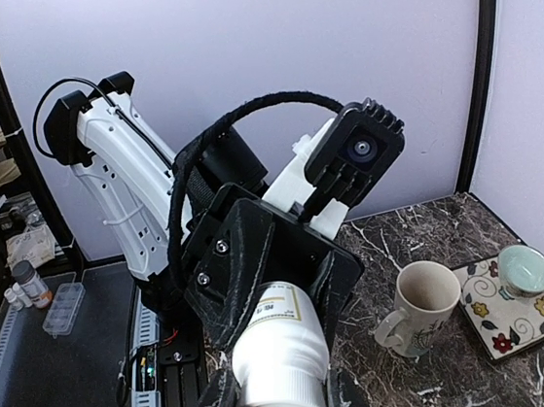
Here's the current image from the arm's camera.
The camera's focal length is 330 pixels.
Q: To bring the white bottle at 281,356 toward the mug at 428,290, should the gripper drag it rightward in the image?
A: yes
Q: In a nearest-first ordering of the mug at 428,290 and the white bottle at 281,356 by distance from the camera, would placing the white bottle at 281,356 second be correct or wrong?
A: wrong
Q: If I exchange the positions of the mug at 428,290 and the white bottle at 281,356, which way does the white bottle at 281,356 travel in this photo, left or right?
A: right
